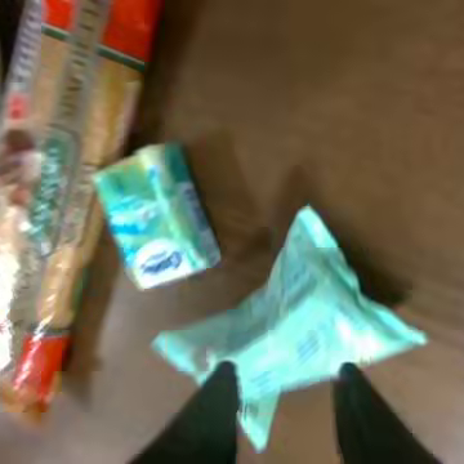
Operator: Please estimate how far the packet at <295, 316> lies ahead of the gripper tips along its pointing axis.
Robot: About 0.087 metres.
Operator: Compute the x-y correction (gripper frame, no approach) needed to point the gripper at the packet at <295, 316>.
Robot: Right by 0.004 metres, down by 0.045 metres.
